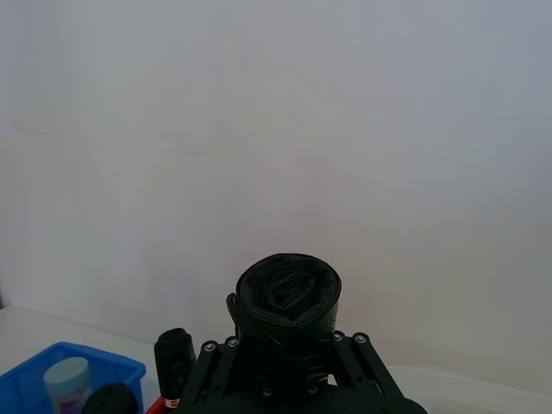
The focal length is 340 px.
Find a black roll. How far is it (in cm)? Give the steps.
Location: (282, 306)
Edge pixels: (271, 378), (289, 254)
Apparent size = √((289 - 271)² + (378 - 254)²) = 125 px
Physical size ≈ 4.7 cm
Distance from the camera = focal length × physical size / apparent size = 340 × 4.7 / 125 = 12.8 cm
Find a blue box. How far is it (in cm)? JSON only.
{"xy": [23, 396], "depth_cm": 46.5}
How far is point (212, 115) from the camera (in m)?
0.475
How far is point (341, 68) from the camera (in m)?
0.393
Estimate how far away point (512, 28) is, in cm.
32.1
